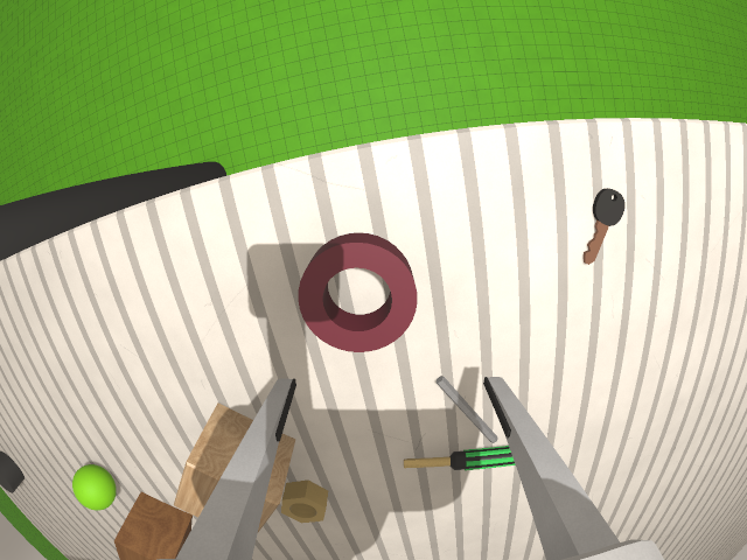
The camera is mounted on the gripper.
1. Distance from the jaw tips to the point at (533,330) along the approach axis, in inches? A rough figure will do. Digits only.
1
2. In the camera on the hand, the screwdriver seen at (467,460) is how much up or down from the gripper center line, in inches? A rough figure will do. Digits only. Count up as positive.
-3
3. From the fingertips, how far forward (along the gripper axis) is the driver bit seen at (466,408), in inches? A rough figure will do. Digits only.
1
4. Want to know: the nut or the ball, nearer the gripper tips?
nut
